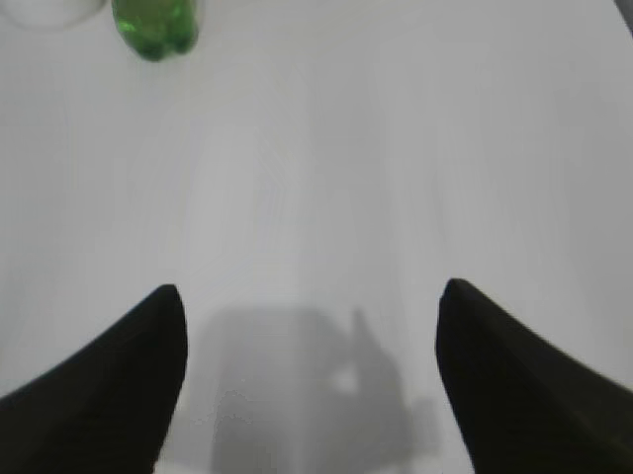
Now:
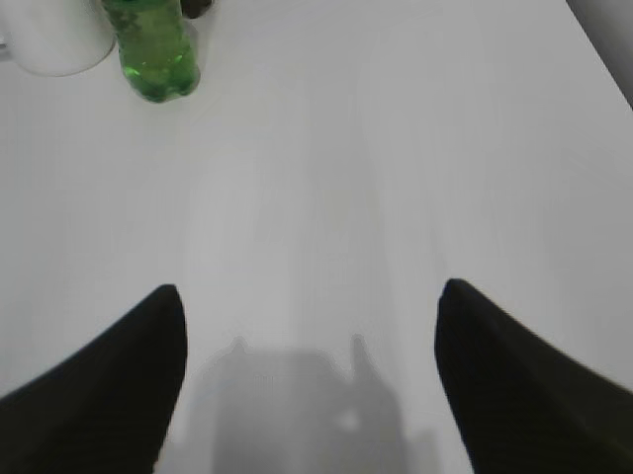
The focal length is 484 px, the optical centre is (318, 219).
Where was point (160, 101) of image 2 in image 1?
[157, 59]
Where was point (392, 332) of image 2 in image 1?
[394, 302]
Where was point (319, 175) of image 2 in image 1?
[323, 140]
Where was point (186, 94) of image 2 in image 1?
[184, 52]
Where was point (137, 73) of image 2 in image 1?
[133, 28]
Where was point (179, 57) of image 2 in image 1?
[176, 12]
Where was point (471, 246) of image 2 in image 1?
[476, 216]
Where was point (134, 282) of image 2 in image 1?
[134, 249]
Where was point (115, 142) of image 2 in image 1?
[111, 102]
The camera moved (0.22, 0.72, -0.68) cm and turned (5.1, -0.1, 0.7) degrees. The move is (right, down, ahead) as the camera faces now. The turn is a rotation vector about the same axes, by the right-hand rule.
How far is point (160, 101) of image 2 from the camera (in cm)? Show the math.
In image 1: (157, 59)
Lens distortion: small
With the camera's turn undone = (157, 59) rotated by (-5.1, 0.1, -0.7) degrees = (160, 108)
Shift in y = 108 - 101 = 7 px, too small to triangulate
Estimated depth ≈ 40.6 cm
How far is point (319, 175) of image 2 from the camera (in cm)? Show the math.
In image 1: (323, 140)
Lens distortion: small
With the camera's turn undone = (323, 140) rotated by (-5.1, 0.1, -0.7) degrees = (323, 184)
Shift in y = 184 - 175 = 9 px, too small to triangulate
Estimated depth ≈ 36.0 cm
